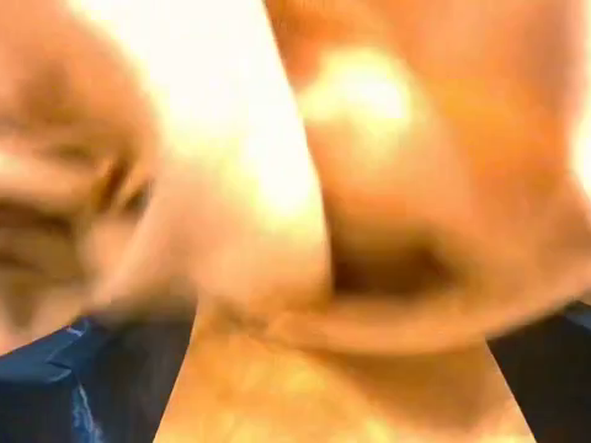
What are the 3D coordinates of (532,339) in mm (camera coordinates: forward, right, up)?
(83, 50, -25)

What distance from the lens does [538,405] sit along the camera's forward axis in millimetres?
82

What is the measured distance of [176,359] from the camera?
0.304 ft

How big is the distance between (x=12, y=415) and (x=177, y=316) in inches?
1.79

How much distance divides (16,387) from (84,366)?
0.011 meters

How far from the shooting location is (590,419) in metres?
0.069

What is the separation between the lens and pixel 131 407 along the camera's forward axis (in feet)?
0.239

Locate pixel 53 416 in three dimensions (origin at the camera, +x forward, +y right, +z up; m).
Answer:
(0.053, -0.032, -0.026)

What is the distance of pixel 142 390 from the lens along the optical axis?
0.077m

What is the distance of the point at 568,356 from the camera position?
0.073 metres

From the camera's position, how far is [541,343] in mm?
80

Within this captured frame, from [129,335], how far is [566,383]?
3.23 inches

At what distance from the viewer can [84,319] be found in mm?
74

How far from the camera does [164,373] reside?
86 mm

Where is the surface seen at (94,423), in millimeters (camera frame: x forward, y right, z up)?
(62, -31, -31)
